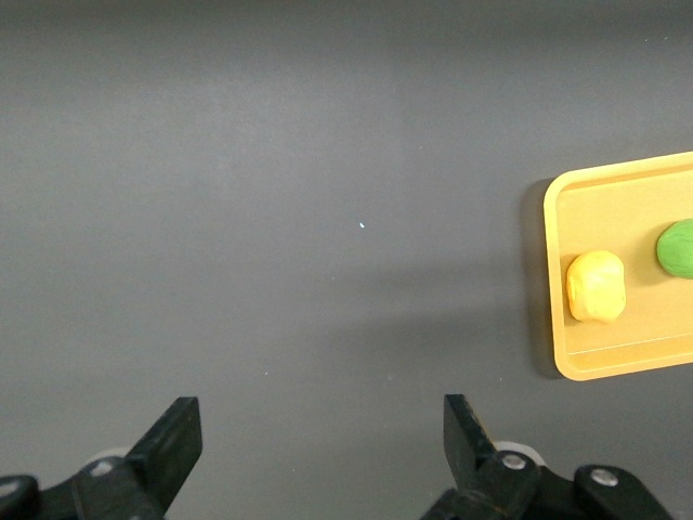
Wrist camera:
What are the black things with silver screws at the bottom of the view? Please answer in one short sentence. They are the fingers of a gripper.
If we only count the gripper's forward direction, how far is the tray at (557, 326) from the fingertips? Answer in inches. Answer in a sentence. The along-axis distance from the fingertips to the tray at (557, 326) works out to 14.0 inches.
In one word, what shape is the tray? Rectangular
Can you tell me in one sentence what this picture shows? A grey surface is seen from above, with a tray holding two toy-like items at the right and two black gripper fingers at the bottom.
Tell me if the tray at (557, 326) is further right than the fingers. (yes/no) Yes.
